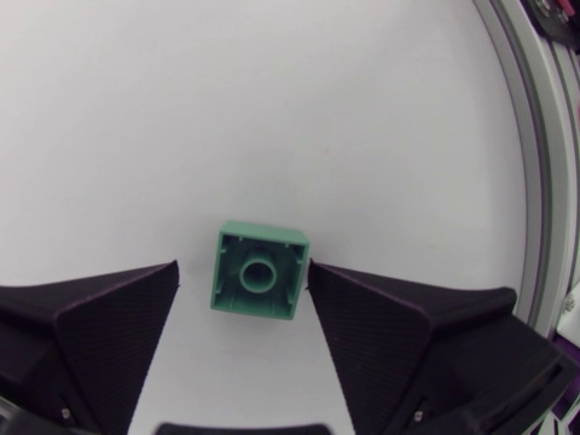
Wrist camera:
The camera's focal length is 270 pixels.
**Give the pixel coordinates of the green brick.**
(255,268)

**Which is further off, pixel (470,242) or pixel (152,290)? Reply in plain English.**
Pixel (470,242) is more distant.

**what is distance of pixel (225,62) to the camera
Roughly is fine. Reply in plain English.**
It's roughly 103 mm from the lens.

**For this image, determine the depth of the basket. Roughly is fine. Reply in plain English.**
I can't find the basket in this picture.

